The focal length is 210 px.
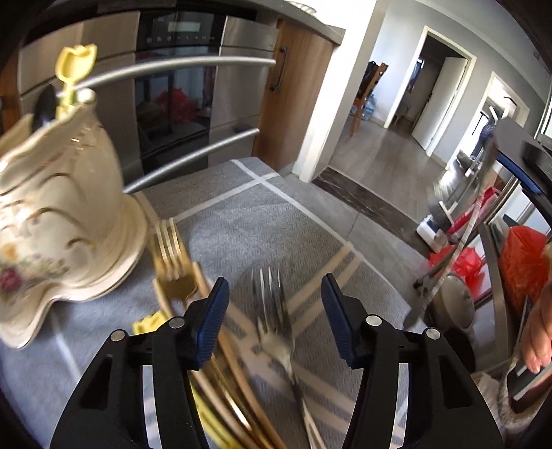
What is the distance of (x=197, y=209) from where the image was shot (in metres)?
0.180

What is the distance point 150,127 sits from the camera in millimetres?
317

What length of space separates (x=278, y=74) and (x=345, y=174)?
936 mm

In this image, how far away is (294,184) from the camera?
1.108 metres

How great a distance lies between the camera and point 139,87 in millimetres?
241

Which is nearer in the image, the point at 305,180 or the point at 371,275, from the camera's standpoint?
the point at 371,275

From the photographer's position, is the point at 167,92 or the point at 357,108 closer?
the point at 167,92

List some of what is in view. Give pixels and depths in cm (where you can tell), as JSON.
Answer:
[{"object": "floor", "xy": [373, 155], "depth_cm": 175.3}, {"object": "silver fork", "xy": [276, 332], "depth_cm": 12.8}, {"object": "gold fork", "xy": [171, 261], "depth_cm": 14.0}, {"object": "grey cloth", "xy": [262, 221], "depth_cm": 18.8}, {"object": "yellow utensil", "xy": [148, 325], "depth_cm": 10.7}, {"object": "cream ceramic holder", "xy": [59, 214]}]

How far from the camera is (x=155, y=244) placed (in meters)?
0.145

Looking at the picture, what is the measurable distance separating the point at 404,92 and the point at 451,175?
58.87 inches

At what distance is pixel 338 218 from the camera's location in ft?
3.315

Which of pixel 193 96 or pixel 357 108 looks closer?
pixel 193 96

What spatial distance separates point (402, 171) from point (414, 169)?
39.9cm

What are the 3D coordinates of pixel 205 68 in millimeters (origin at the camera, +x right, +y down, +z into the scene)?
(-143, -323, 323)

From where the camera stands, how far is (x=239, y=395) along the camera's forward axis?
94 millimetres

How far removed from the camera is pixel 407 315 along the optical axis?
15.3 centimetres

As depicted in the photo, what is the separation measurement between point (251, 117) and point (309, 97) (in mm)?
390

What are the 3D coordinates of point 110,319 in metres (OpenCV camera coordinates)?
(-0.111, 0.061, 0.100)
